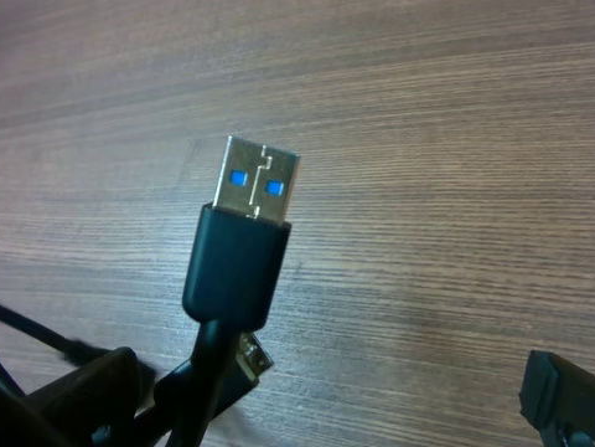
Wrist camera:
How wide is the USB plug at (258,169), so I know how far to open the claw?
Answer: Approx. 1.6 cm
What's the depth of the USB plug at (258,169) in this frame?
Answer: Approx. 9.4 cm
